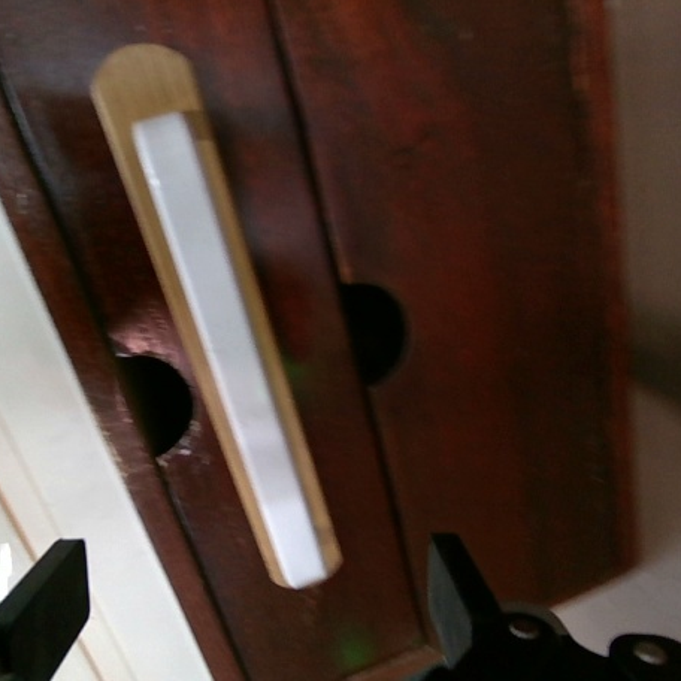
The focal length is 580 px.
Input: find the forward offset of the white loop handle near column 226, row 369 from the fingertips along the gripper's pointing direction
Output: 16 mm.
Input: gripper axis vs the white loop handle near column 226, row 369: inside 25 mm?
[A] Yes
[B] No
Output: B
